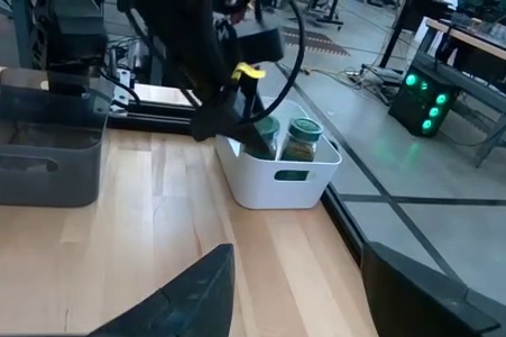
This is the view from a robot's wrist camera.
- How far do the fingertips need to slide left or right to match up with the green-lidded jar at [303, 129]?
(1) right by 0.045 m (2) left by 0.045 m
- (1) right by 0.045 m
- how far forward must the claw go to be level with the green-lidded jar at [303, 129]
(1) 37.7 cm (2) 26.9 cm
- (1) 37.7 cm
